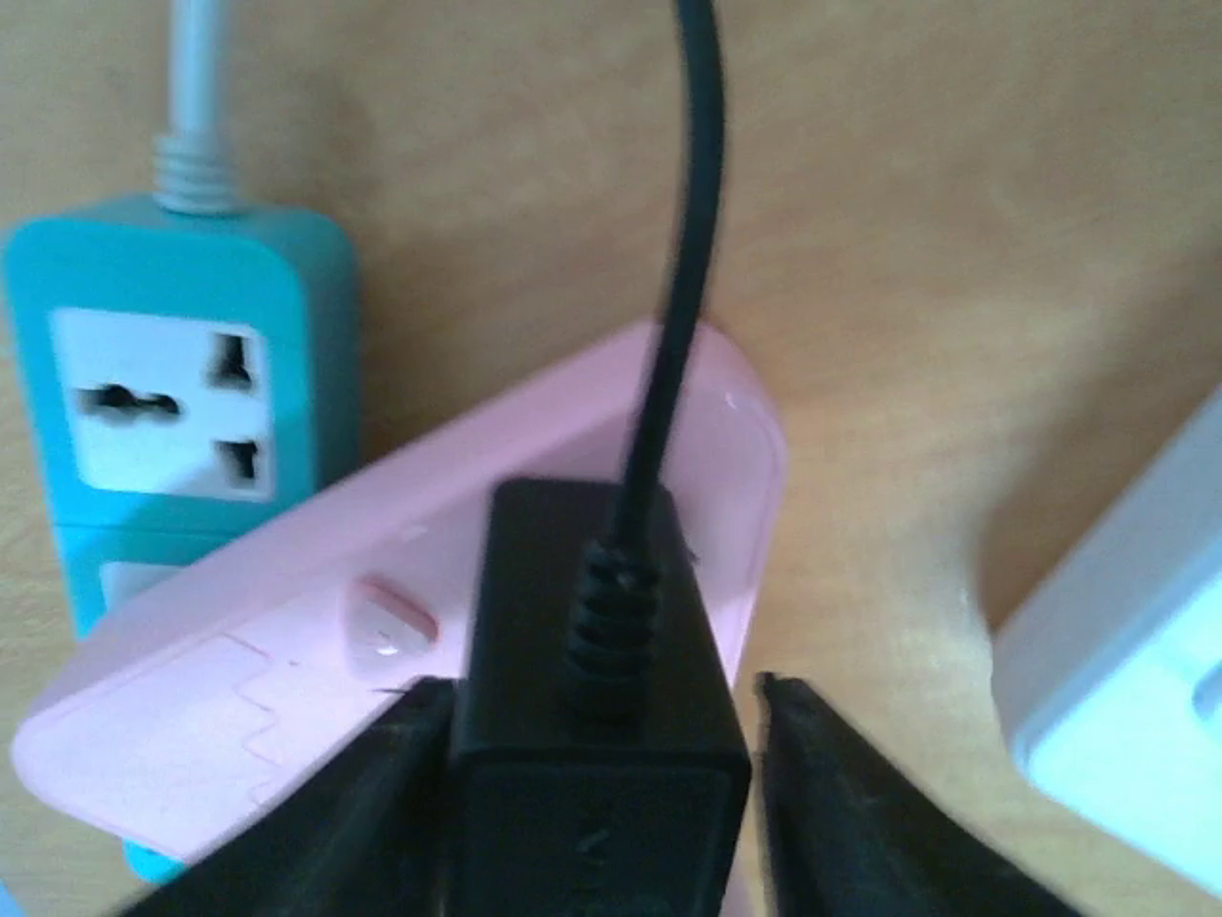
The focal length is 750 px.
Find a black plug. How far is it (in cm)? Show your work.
Pixel: (583, 816)
Endpoints: (458, 696), (731, 705)
Size in the image = √((731 − 458)² + (705 − 696)²) = 273 px
Physical size ≈ 2.4 cm
Distance = focal length × physical size ÷ size in the image = 750 × 2.4 ÷ 273 = 6.6 cm
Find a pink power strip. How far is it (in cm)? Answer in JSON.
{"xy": [214, 692], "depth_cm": 11.6}
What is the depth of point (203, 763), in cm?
12.3
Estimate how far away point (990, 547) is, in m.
0.126
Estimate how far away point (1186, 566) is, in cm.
9.0
